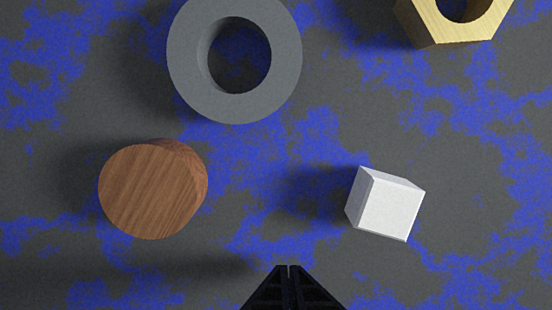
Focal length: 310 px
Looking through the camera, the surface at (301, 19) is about 149 millimeters away.
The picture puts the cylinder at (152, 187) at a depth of 142 millimeters.
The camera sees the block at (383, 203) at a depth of 139 millimeters.
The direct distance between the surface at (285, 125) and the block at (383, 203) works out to 59 millimeters.
